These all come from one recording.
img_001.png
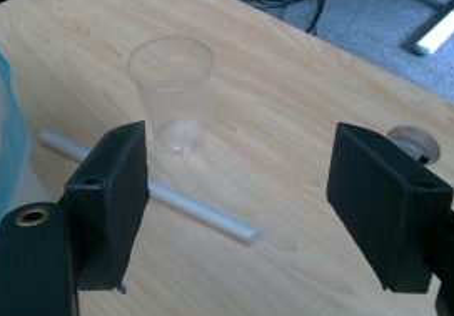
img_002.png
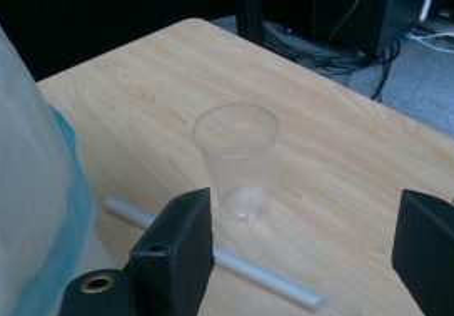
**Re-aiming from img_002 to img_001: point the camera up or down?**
down

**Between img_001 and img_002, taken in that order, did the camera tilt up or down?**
up

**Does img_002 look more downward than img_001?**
no

